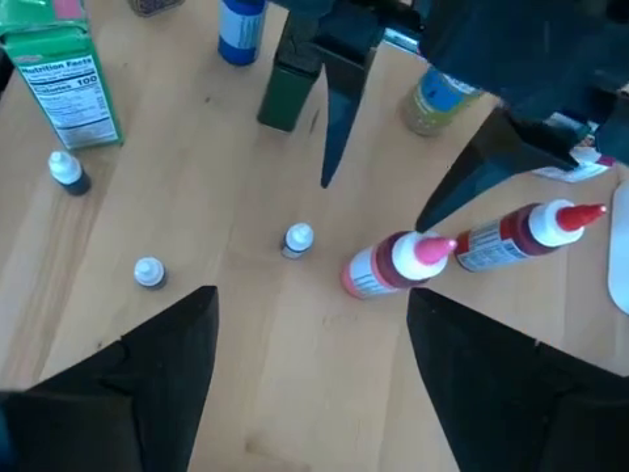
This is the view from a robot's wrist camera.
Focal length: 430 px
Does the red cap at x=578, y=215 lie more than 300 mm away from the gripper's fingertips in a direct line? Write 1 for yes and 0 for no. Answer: 0
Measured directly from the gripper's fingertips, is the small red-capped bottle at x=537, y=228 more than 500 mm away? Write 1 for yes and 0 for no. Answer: 0
